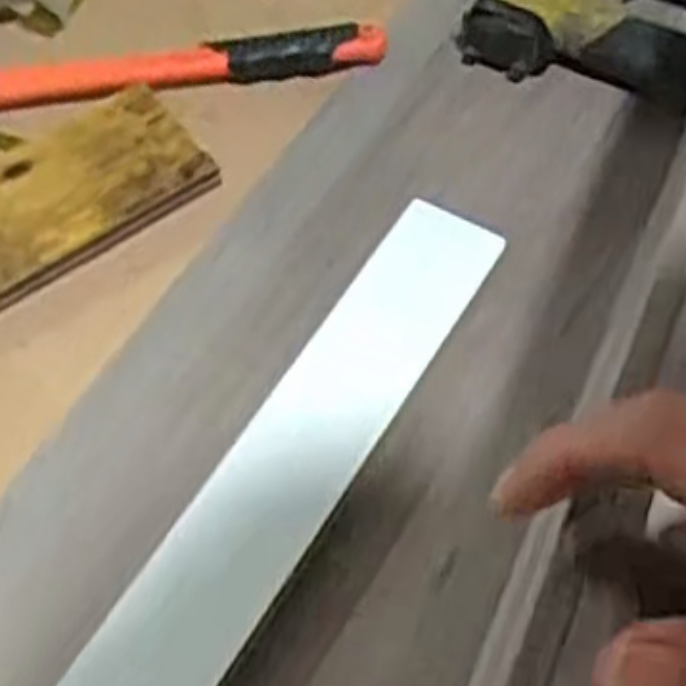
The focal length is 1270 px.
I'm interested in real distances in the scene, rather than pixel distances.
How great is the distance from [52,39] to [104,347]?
0.213 metres

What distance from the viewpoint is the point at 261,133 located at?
2.221 feet

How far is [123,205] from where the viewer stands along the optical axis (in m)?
0.642

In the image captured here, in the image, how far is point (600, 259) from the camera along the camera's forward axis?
622 mm

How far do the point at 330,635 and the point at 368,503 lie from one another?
5.5 cm

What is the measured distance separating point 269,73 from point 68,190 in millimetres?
131

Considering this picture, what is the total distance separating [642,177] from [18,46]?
1.168 ft

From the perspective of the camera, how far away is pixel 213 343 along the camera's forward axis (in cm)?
60.7

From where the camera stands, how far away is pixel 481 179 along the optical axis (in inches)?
25.55

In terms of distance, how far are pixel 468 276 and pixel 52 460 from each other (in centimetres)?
22.1

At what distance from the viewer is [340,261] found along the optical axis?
0.614 metres

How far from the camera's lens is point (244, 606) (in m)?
0.520

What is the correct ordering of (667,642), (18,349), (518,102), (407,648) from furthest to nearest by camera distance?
(518,102), (18,349), (407,648), (667,642)

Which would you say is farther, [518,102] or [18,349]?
[518,102]

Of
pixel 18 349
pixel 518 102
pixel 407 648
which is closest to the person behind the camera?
pixel 407 648

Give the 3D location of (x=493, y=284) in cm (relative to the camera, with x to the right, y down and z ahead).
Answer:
(7.3, -2.8, 60.9)

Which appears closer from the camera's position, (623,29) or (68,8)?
(623,29)

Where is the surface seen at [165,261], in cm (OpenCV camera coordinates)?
(-8.6, -4.0, 61.9)

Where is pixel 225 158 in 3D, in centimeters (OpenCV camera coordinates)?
(-6.2, -9.7, 66.2)

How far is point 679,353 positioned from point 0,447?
1.183ft

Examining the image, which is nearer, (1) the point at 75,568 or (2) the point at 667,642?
(2) the point at 667,642

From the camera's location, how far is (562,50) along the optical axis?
67.6 cm

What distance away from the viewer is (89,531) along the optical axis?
581 mm
